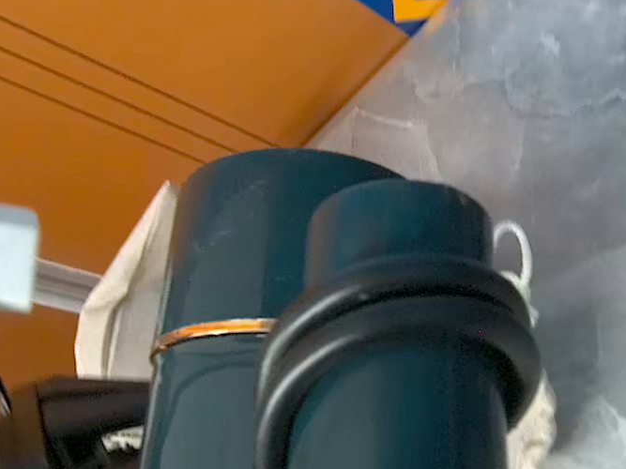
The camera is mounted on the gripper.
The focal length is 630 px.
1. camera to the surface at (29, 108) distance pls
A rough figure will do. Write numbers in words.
sixty-nine centimetres
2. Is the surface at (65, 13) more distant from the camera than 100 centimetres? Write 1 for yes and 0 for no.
0
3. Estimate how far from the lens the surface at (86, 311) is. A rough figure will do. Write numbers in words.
fifty-five centimetres
